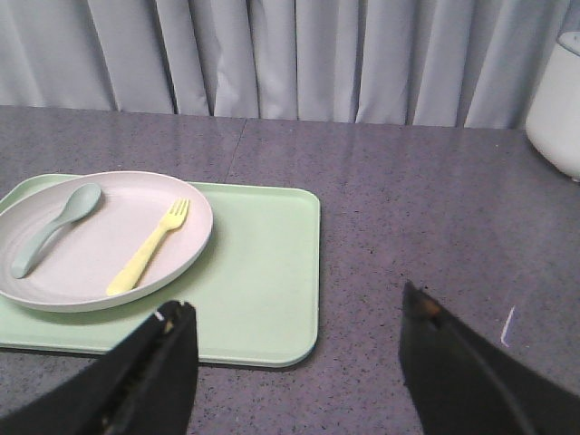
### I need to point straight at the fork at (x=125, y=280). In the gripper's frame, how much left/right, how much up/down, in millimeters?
It's 160 mm left and 145 mm down in the gripper's frame.

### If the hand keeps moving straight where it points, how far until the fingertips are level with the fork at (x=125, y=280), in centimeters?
That'd be 27.8 cm.

